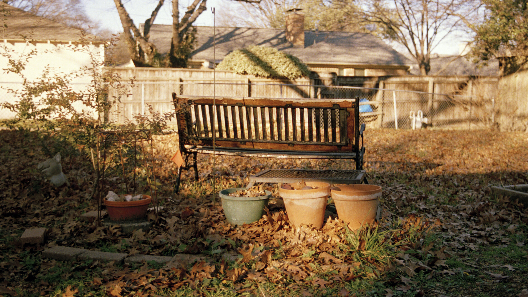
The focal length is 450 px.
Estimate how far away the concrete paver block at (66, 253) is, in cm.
379.3
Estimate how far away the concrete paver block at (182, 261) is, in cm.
362.9
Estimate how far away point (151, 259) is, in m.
3.695
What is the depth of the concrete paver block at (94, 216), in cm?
466.0
